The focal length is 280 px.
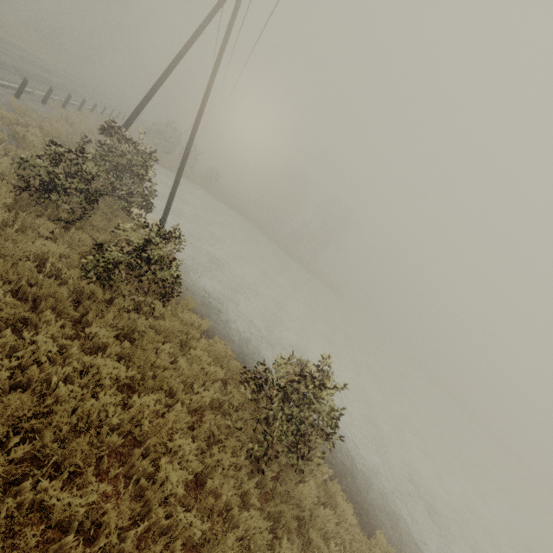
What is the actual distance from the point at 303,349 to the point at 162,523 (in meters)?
11.7

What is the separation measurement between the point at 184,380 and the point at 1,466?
3429mm

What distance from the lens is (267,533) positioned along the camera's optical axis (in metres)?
4.61

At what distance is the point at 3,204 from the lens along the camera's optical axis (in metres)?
6.30

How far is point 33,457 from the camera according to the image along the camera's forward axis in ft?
11.9

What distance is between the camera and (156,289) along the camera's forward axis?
7.73 m

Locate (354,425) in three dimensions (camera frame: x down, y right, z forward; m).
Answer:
(6.37, 3.34, 11.82)

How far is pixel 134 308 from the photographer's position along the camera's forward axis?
686 cm

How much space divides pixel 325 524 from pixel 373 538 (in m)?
2.23

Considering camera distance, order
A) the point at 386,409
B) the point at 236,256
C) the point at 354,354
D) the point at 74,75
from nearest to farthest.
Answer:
the point at 386,409 → the point at 236,256 → the point at 354,354 → the point at 74,75

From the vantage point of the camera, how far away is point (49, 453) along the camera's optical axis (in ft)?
12.0

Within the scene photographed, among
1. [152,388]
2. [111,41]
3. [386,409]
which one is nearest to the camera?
[152,388]

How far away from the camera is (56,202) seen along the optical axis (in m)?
7.07

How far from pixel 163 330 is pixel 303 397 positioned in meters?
3.87

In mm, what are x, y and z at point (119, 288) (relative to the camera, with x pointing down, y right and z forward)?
(296, -3984, 7023)

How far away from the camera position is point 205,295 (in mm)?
11320

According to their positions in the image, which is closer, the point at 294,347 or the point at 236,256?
the point at 294,347

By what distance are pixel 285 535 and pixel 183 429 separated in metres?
2.60

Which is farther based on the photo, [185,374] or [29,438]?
[185,374]

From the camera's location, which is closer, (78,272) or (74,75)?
(78,272)

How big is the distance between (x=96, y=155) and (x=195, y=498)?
10175 mm
